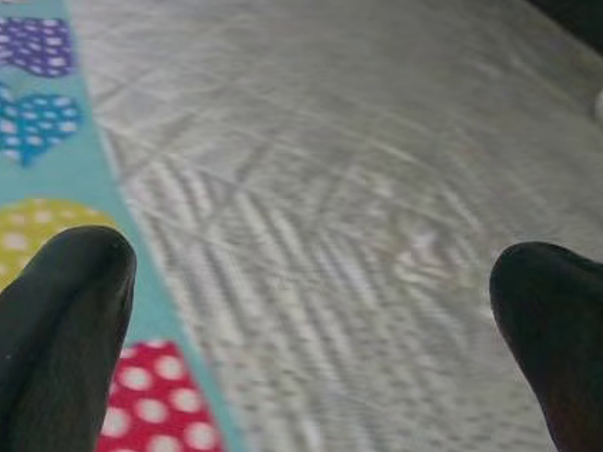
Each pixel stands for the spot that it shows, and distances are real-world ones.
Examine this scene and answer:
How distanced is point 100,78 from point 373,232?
0.39 metres

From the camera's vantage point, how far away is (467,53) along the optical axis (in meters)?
1.20

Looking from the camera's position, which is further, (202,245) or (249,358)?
(202,245)

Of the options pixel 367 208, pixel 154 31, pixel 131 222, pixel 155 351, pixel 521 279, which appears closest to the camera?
pixel 521 279

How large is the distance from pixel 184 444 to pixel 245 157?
1.194ft

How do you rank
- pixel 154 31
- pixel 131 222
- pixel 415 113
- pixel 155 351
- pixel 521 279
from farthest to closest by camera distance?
1. pixel 415 113
2. pixel 154 31
3. pixel 131 222
4. pixel 155 351
5. pixel 521 279

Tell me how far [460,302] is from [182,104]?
0.41 m

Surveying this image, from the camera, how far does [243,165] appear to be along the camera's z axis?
67.3cm

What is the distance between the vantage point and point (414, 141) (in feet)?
2.76

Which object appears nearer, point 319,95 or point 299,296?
point 299,296

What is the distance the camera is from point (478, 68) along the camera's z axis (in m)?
1.16

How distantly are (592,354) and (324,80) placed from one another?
85.4 cm

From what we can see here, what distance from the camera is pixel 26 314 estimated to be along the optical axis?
0.07 metres

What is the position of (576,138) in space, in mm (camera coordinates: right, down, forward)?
(497, -158, 1055)

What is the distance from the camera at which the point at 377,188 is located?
0.73 meters

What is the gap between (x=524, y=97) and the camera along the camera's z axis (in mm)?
1127

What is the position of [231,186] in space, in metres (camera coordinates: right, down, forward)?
(-0.078, -0.043, 0.639)

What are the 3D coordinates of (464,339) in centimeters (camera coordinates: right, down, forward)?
(16.3, 11.4, 58.5)

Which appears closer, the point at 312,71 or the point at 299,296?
the point at 299,296

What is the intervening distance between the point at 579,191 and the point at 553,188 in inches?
2.09

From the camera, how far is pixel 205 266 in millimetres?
542

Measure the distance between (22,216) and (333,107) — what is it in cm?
47.6

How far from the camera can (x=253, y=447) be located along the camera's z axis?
0.43m
